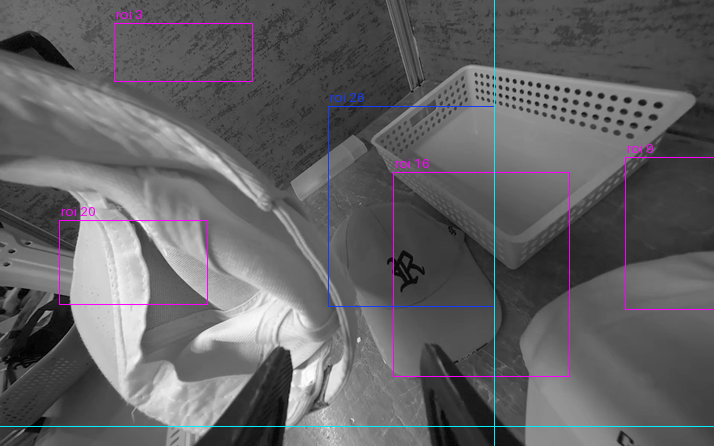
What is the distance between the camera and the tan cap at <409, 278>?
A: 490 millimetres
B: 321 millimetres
B: 321 millimetres
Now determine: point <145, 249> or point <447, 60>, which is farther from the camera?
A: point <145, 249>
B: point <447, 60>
B: point <447, 60>
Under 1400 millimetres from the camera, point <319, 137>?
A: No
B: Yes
B: Yes
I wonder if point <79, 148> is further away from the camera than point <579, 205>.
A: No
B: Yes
A: No
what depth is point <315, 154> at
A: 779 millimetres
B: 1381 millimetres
A: 779 millimetres
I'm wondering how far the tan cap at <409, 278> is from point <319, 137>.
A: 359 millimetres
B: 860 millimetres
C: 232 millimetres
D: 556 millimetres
D: 556 millimetres
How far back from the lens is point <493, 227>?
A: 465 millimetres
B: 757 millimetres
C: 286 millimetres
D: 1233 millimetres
C: 286 millimetres
